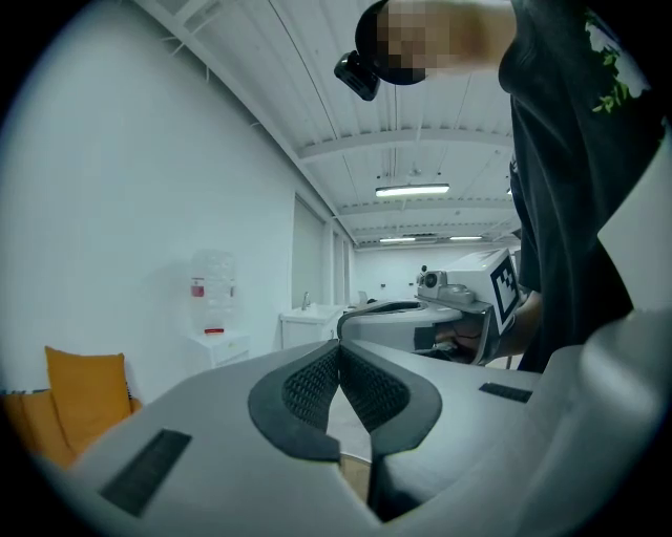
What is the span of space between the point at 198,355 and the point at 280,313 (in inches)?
45.77

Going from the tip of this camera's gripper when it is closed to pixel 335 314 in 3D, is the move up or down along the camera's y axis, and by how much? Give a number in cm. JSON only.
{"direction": "down", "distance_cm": 60.1}

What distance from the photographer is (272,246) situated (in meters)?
1.739

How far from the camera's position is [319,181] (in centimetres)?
268.5

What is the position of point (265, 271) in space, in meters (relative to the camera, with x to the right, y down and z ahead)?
(-0.767, 0.038, 1.603)

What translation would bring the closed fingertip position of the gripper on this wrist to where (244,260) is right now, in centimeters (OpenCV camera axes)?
(-85.9, -11.7, 122.2)

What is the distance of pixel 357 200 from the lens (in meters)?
3.518

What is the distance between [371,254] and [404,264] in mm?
1150

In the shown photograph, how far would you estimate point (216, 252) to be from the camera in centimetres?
81.1

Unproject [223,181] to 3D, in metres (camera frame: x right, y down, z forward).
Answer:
(-0.961, -0.724, 1.073)

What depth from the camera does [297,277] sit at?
250.9cm

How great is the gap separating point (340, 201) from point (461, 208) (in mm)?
2912

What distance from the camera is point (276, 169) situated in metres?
1.785

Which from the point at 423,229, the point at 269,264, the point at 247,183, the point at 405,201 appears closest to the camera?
the point at 247,183

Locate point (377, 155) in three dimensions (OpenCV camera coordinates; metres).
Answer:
(0.616, -1.719, 2.103)

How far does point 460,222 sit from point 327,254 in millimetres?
4349

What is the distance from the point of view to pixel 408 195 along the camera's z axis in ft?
10.352

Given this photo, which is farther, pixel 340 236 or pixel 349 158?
pixel 340 236

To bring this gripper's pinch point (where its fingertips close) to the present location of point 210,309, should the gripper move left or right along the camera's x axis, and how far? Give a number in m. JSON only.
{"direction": "left", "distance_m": 0.732}

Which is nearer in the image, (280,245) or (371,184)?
(280,245)

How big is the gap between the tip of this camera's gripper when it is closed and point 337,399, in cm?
184.6

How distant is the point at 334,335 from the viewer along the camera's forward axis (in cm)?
211.2

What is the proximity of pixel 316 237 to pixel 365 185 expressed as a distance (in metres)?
1.488

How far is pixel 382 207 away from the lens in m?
3.555

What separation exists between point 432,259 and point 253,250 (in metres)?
5.091

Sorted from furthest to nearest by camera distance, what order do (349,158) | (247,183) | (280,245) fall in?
1. (349,158)
2. (280,245)
3. (247,183)

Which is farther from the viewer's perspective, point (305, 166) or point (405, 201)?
point (405, 201)
